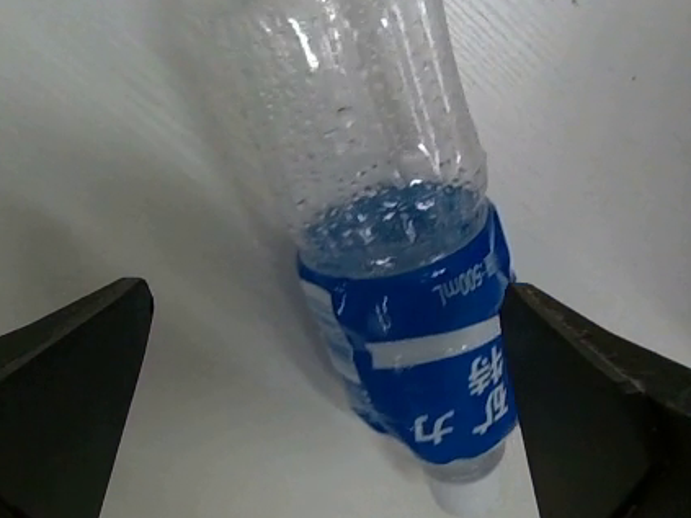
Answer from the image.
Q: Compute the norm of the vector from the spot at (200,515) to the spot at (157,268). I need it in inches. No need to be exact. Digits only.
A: 4
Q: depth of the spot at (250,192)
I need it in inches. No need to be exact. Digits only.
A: 8
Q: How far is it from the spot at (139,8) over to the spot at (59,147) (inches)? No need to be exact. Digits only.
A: 2
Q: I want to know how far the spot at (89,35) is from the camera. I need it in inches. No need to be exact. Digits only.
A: 7
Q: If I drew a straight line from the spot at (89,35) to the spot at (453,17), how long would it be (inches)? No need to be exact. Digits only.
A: 5
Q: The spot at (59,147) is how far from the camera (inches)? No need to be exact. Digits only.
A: 8
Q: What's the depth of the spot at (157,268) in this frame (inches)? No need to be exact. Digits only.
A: 9
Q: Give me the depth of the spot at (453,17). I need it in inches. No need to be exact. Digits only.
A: 8
